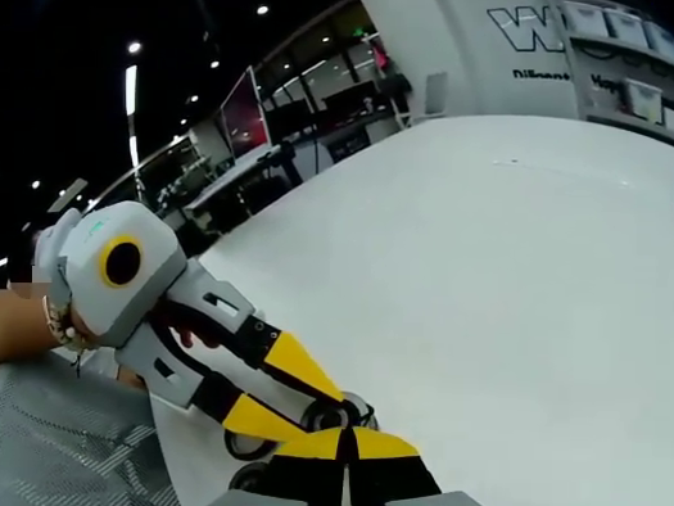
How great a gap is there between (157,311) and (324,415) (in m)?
0.12

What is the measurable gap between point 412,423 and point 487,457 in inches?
1.85

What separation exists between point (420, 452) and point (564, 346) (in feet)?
0.36

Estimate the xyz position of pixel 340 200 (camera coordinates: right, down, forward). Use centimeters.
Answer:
(0.6, -8.9, 46.1)

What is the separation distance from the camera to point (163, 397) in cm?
11.0

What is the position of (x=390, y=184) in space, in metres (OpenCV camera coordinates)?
(0.090, -0.118, 0.446)

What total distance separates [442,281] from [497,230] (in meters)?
0.09

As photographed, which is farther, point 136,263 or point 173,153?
point 173,153

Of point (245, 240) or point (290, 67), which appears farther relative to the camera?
point (290, 67)

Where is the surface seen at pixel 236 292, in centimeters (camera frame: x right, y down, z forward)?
(-6.2, 2.3, 15.9)

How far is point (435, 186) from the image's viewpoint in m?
0.37

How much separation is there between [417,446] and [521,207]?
0.27 meters

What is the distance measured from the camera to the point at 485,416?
4.21 inches

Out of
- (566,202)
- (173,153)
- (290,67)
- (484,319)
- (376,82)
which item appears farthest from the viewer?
(173,153)

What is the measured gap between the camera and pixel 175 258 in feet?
0.48

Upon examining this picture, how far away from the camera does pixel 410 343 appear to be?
170mm

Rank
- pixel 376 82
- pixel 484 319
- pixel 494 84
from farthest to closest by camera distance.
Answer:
pixel 376 82
pixel 494 84
pixel 484 319

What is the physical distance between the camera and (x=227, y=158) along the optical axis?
464.7cm

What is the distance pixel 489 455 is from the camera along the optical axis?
89 millimetres

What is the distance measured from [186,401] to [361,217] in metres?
0.31

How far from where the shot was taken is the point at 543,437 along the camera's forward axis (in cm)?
8.1

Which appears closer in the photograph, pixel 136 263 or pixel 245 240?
pixel 136 263

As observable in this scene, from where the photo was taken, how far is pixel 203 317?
14.6cm
